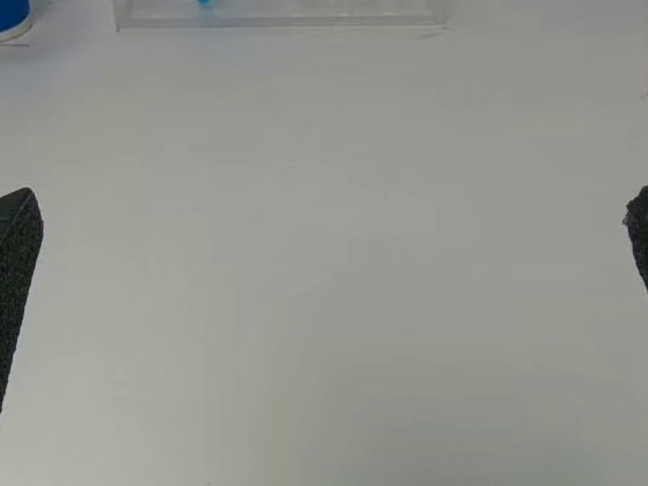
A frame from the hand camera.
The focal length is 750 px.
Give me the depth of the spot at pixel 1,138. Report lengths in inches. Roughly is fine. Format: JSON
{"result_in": 19}
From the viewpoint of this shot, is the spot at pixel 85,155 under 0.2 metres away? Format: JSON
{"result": false}
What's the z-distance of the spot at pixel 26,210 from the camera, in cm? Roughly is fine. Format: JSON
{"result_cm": 11}
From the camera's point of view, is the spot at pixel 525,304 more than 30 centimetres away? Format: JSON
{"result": true}
